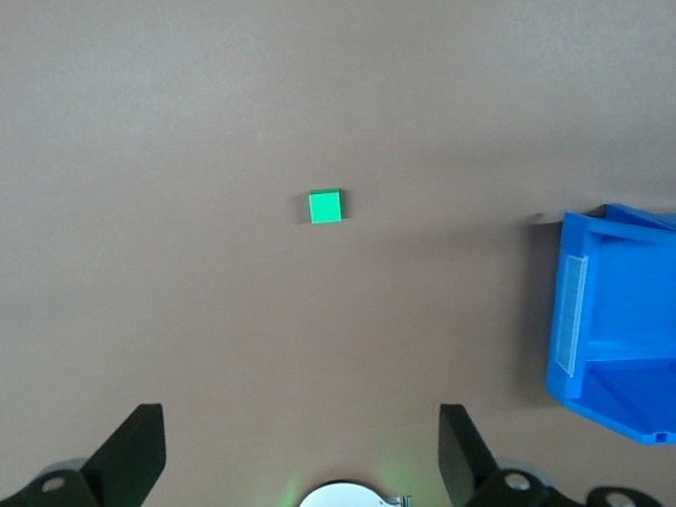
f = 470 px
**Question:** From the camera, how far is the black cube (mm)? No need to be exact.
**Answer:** Not found

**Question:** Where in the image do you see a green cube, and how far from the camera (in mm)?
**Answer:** 325,205, 539 mm

